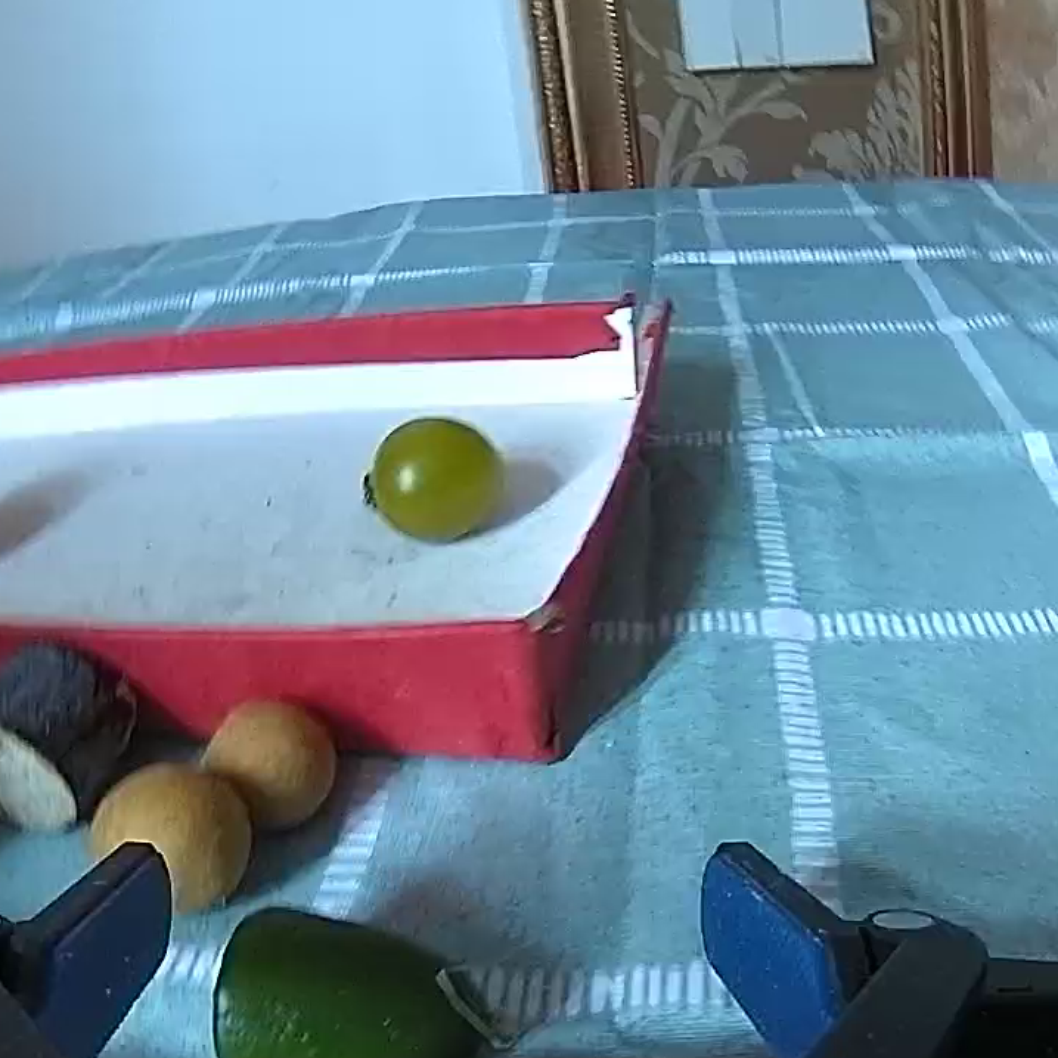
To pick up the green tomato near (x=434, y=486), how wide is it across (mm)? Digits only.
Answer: 35
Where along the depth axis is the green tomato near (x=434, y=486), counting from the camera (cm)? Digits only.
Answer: 28.6
